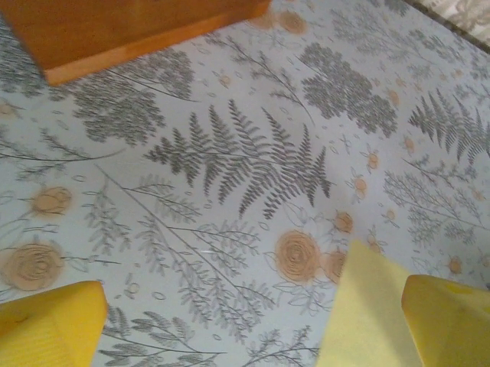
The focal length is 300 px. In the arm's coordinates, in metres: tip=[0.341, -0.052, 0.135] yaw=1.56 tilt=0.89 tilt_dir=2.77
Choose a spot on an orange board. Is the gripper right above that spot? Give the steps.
Orange board: at (75, 38)
Going straight down, the gripper lands at: (182, 295)
Gap right in the image ≈ -0.088 m
Gap up in the image ≈ 0.165 m
Image right, in the arm's axes = (cos(yaw), sin(yaw)) = (cos(1.56), sin(1.56)) = (0.011, 1.000)
Image up, in the arm's axes = (-sin(yaw), cos(yaw)) = (-1.000, 0.011)
Move = gap right × image right + gap up × image up = -0.088 × (0.011, 1.000) + 0.165 × (-1.000, 0.011) = (-0.166, -0.086) m
Goal = tip + move = (0.341, -0.052) + (-0.166, -0.086) = (0.175, -0.138) m
Distance to move = √((-0.166)² + (-0.086)²) = 0.187 m
Lined up (within 0.02 m)? 0.187 ≥ 0.02, so no
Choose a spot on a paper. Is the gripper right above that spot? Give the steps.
Paper: at (368, 332)
Going straight down, the gripper lands at: (182, 295)
Gap right in the image ≈ 0.152 m
Gap up in the image ≈ -0.030 m
Image right, in the arm's axes = (cos(yaw), sin(yaw)) = (cos(1.56), sin(1.56)) = (0.011, 1.000)
Image up, in the arm's axes = (-sin(yaw), cos(yaw)) = (-1.000, 0.011)
Move = gap right × image right + gap up × image up = 0.152 × (0.011, 1.000) + (-0.030) × (-1.000, 0.011) = (0.032, 0.152) m
Goal = tip + move = (0.341, -0.052) + (0.032, 0.152) = (0.373, 0.100) m
Distance to move = √(0.032² + 0.152²) = 0.155 m
Lined up (within 0.02 m)? 0.155 ≥ 0.02, so no
